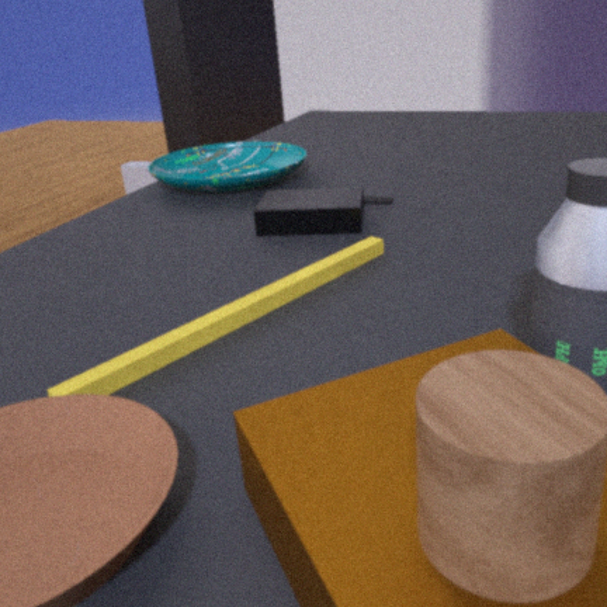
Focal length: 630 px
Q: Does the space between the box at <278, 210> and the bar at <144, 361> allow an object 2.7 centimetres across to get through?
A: Yes.
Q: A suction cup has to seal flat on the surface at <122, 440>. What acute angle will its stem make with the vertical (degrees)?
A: 57
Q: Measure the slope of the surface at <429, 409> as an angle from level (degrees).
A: 0
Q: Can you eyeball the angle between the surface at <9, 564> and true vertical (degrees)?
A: 90
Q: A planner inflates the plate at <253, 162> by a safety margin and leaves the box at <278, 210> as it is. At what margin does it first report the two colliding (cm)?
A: 6.1
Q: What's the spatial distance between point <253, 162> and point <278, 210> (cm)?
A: 26.2
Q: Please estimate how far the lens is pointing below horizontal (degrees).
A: 26
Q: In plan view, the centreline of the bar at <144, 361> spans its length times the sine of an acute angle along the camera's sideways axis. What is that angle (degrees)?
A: 47
